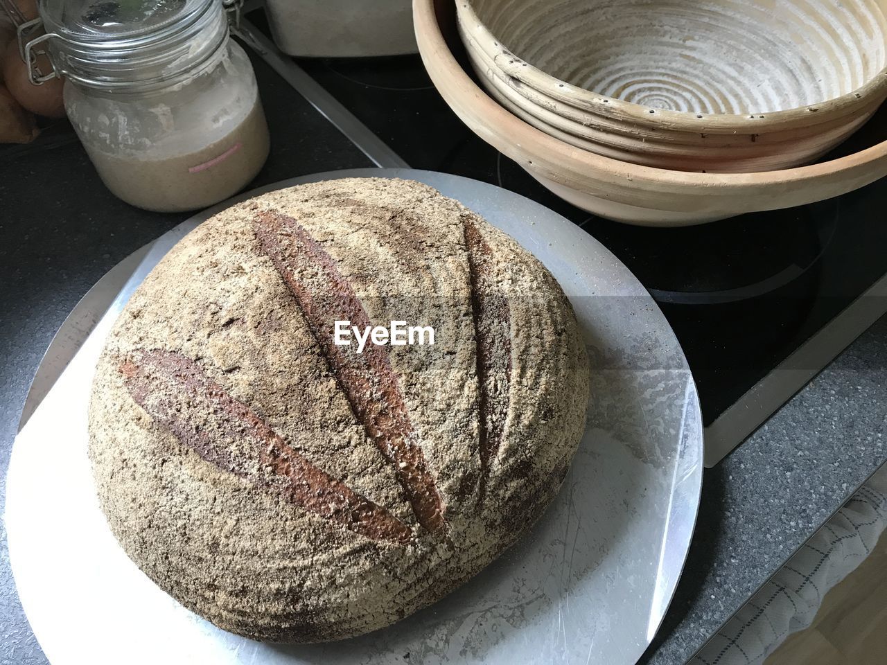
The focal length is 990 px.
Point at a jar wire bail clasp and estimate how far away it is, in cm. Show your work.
Location: (34, 51)
Edges: (28, 21), (41, 84)
Apparent size = sqrt((41 - 28)^2 + (84 - 21)^2) = 64 px
True size: about 3.7 cm
Distance from the camera = focal length * true size / apparent size = 990 * 3.7 / 64 = 57.2 cm
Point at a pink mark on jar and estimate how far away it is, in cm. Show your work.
Location: (215, 158)
Edges: (188, 172), (242, 145)
Apparent size = sqrt((242 - 188)^2 + (172 - 145)^2) = 60 px
True size: about 3.6 cm
Distance from the camera = focal length * true size / apparent size = 990 * 3.6 / 60 = 59.4 cm
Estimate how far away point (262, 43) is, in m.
0.727
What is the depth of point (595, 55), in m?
0.600
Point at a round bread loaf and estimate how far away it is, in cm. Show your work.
Location: (327, 415)
Edges: (111, 522), (561, 291)
Apparent size = sqrt((561 - 111)^2 + (522 - 291)^2) = 506 px
True size: about 23.0 cm
Distance from the camera = focal length * true size / apparent size = 990 * 23.0 / 506 = 45.0 cm
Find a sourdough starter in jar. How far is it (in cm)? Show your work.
Location: (177, 138)
Edges: (88, 152), (265, 124)
Apparent size = sqrt((265 - 88)^2 + (152 - 124)^2) = 179 px
True size: about 10.5 cm
Distance from the camera = focal length * true size / apparent size = 990 * 10.5 / 179 = 58.1 cm
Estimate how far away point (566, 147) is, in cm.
48.9
